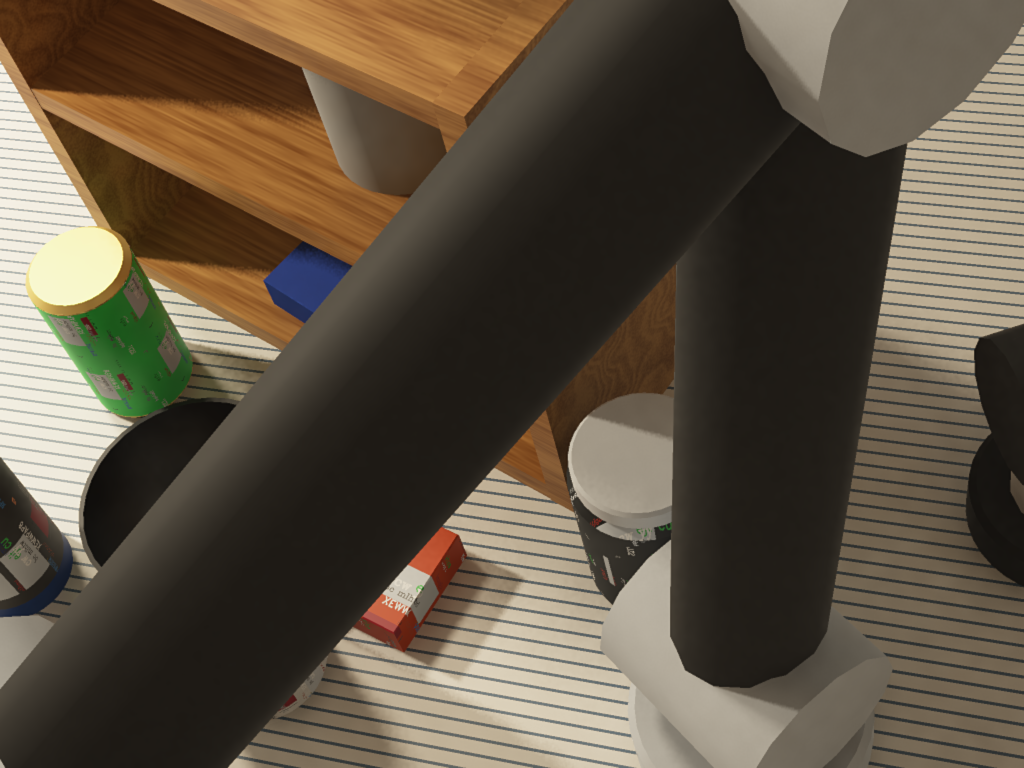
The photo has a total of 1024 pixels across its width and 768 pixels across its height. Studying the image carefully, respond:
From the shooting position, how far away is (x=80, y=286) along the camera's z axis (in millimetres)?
995

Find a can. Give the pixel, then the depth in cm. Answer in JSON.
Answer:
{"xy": [109, 320], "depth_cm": 100.3}

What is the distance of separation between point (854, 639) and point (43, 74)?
1.899 ft

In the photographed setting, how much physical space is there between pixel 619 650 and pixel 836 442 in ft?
0.75

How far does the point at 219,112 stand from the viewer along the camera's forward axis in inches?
38.21

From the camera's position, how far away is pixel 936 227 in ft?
3.50

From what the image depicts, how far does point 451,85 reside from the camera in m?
0.72

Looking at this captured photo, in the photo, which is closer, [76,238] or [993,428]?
[993,428]

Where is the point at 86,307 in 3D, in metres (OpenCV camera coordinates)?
(-0.249, -0.045, 0.989)

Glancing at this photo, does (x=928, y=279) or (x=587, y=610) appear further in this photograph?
(x=928, y=279)

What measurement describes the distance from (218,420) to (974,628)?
0.46m

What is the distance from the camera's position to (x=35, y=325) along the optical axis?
114.5 centimetres

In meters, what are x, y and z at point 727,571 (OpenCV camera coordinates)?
(0.090, 0.078, 0.706)

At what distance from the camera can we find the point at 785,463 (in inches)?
25.17

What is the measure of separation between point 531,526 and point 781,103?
551 mm

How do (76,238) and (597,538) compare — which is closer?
(597,538)

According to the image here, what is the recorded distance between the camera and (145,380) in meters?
1.06

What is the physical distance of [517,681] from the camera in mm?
945
